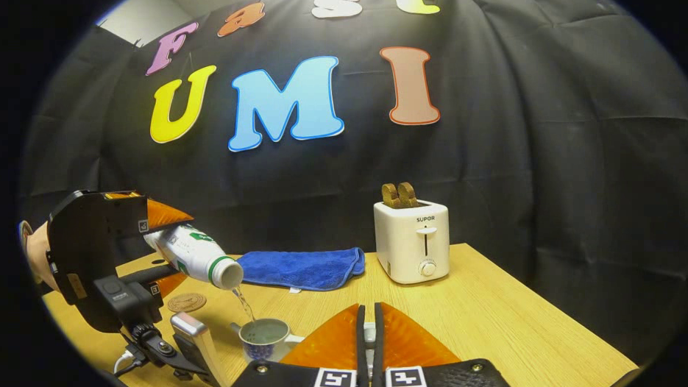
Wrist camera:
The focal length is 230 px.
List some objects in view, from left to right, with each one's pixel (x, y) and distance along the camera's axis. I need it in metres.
- ceramic cup: [266, 339]; 0.214 m
- colorful letter cutout: [307, 90]; 0.605 m
- blue towel: [316, 271]; 0.483 m
- white toaster: [413, 243]; 0.423 m
- colorful letter cutout: [413, 106]; 0.630 m

